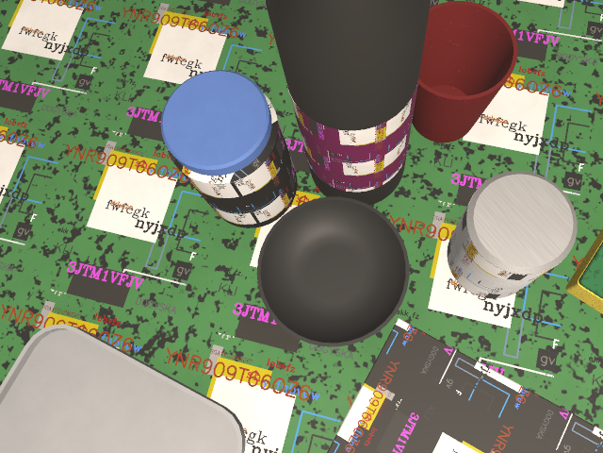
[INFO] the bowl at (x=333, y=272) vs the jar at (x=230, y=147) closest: the jar
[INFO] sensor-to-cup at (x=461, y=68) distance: 49.7 centimetres
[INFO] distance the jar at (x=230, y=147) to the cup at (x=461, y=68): 24.0 centimetres
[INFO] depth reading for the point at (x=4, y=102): 57.8 centimetres
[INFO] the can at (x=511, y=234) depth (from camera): 37.1 centimetres
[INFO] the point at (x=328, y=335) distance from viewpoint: 45.9 centimetres
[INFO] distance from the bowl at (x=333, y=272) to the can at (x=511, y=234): 16.5 centimetres
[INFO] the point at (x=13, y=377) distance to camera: 48.9 centimetres
